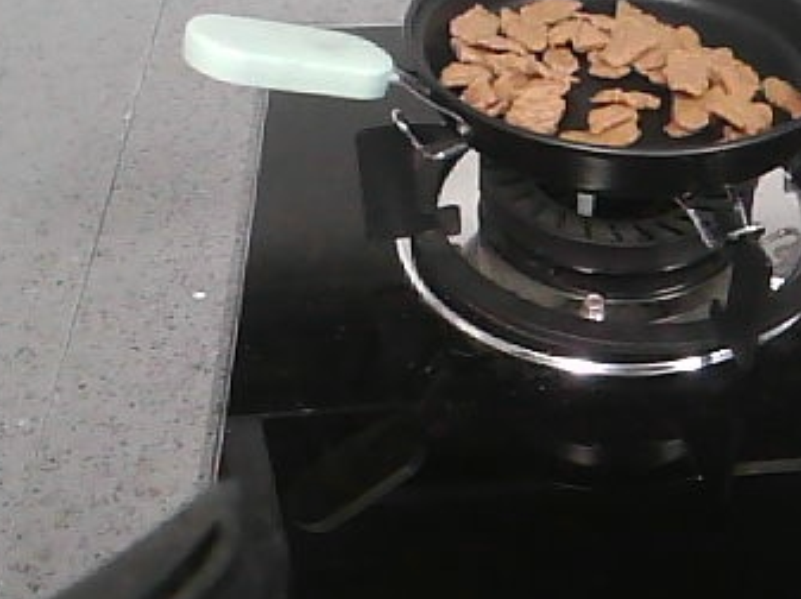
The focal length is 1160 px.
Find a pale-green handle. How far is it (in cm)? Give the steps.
Location: (236, 51)
Opposite edges: (185, 43), (392, 72)
Size in the image = √((392 - 185)² + (72 - 43)²) = 209 px
Physical size ≈ 6.1 cm
Depth = focal length · physical size / size in the image = 1160 · 6.1 / 209 = 33.9 cm
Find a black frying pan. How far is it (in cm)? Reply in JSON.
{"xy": [749, 5], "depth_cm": 46.3}
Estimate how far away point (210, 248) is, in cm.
46.6
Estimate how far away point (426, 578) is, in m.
0.351
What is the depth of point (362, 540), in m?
0.361
